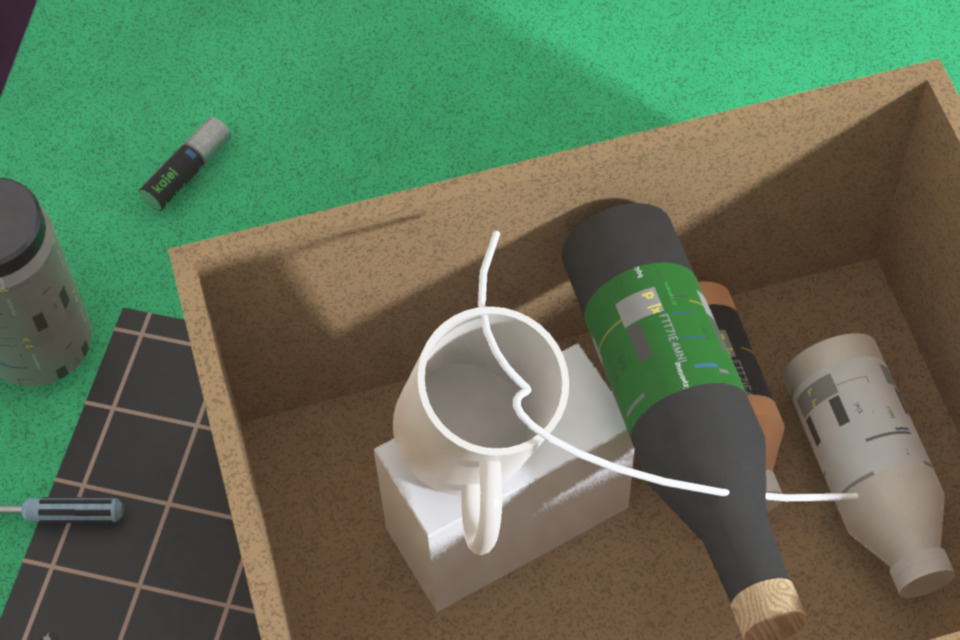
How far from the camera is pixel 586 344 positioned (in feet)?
3.541

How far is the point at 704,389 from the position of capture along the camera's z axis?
0.894 m

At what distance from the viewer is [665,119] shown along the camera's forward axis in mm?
1164

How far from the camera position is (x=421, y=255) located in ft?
3.171

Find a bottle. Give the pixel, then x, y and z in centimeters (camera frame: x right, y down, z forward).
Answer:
[872,458], at (20.2, 7.1, 98.0)

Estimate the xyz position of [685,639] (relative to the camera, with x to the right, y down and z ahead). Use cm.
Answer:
(10.7, 16.6, 98.7)

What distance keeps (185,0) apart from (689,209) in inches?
15.73

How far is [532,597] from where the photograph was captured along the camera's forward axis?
1.001 metres

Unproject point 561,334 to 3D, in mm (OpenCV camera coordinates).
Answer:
(46, 8, 1076)

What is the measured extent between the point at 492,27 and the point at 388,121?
9.7cm

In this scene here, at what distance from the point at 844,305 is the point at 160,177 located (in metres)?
0.407

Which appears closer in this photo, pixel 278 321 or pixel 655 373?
pixel 655 373

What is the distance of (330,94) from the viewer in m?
1.180

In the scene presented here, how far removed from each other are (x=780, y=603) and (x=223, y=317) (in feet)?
1.037

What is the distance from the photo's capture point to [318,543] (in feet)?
3.347

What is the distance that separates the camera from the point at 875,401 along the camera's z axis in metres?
0.996

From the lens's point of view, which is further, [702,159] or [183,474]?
[183,474]

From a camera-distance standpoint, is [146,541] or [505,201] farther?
[146,541]
